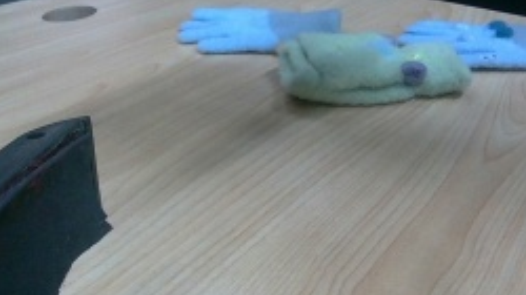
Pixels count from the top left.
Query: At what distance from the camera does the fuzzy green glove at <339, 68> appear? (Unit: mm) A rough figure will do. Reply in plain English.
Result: Approximately 263 millimetres.
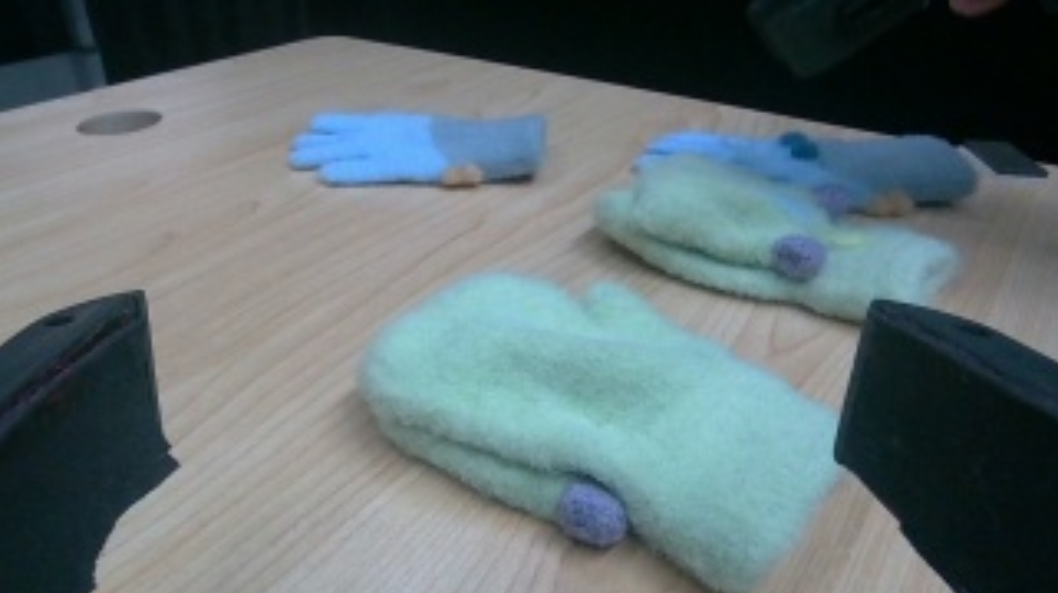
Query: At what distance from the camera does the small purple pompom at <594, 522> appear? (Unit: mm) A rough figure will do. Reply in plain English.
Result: Approximately 155 millimetres.
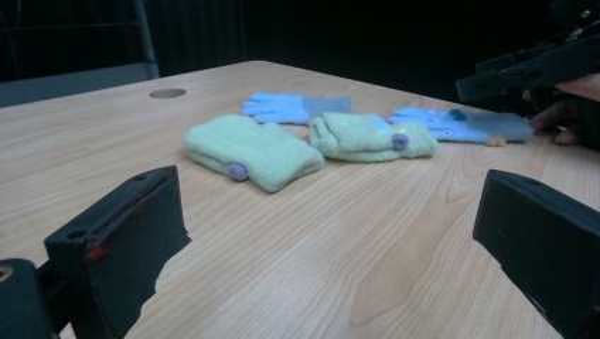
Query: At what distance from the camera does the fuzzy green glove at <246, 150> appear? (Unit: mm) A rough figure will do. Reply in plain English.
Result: Approximately 250 millimetres.
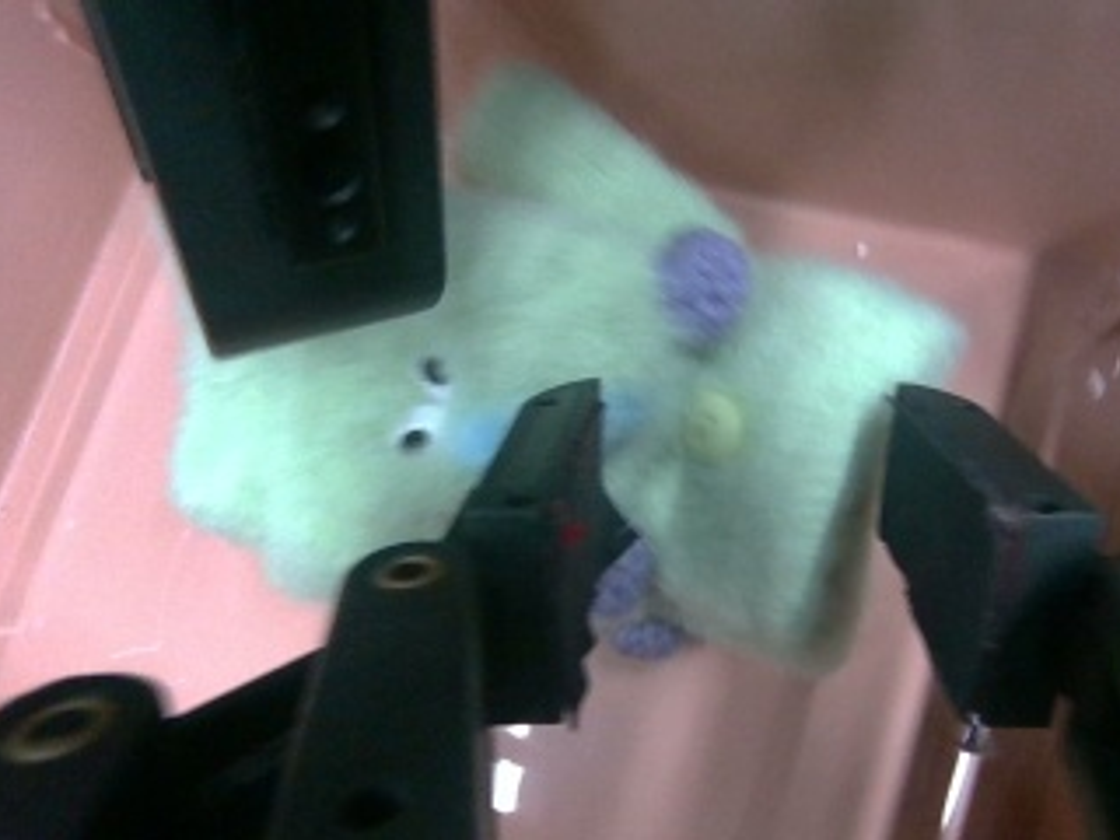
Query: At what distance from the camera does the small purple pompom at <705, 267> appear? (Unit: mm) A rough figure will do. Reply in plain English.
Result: Approximately 100 millimetres.
